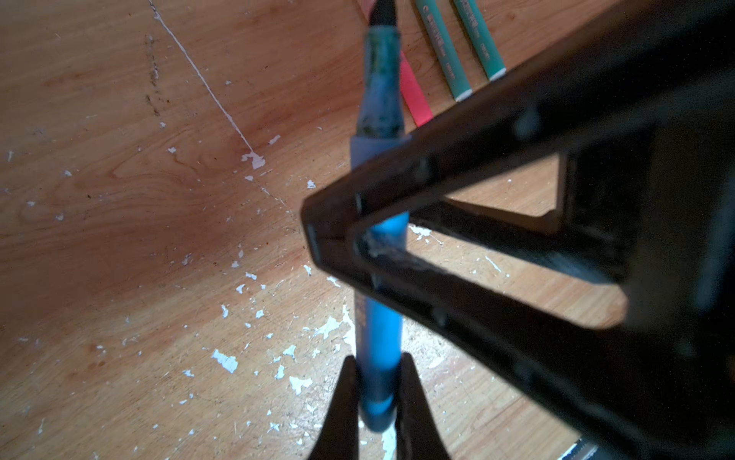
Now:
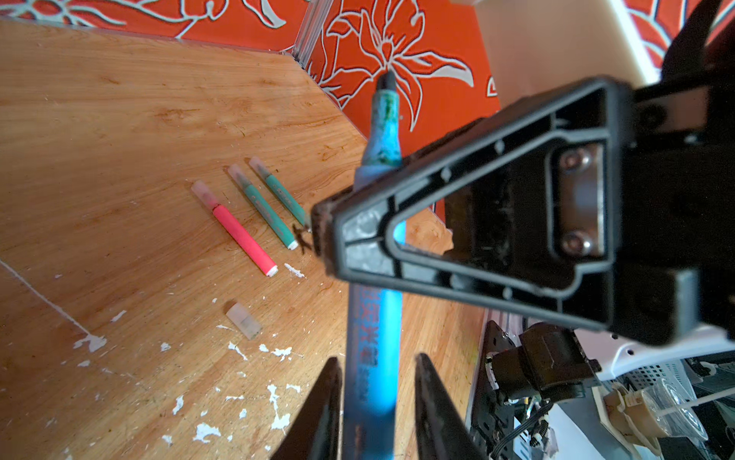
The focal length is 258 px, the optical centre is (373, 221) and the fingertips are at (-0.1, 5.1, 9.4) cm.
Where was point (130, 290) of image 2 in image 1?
[285, 114]
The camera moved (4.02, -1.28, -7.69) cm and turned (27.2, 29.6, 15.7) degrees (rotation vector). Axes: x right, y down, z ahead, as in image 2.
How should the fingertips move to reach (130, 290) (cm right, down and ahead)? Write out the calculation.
In image 1: (285, 114)
Lens distortion: small
Corrected for the turn = (285, 114) rotated by (-27.2, -29.6, -15.7) degrees = (77, 287)
Shift in x = 77 − 130 = -53 px
Pixels from centre = 77 − 373 = -296 px
Depth = (focal length × move right − pixels from centre × move ahead) / shift = (258 × 4.02 − (-296) × (-7.69)) / (-53) = (1037.16 − 2276.24) / (-53) = -1239.08 / (-53) = 23.4 cm
Right of the camera ≈ -22.1 cm
Down from the camera ≈ 5.9 cm
Offset = (right, down, depth) − fingertips = (-22.1, 5.9, 23.4) − (-0.1, 5.1, 9.4) = (-22.0, 0.8, 14.0) cm
Would closing now pinch that exact spot? no
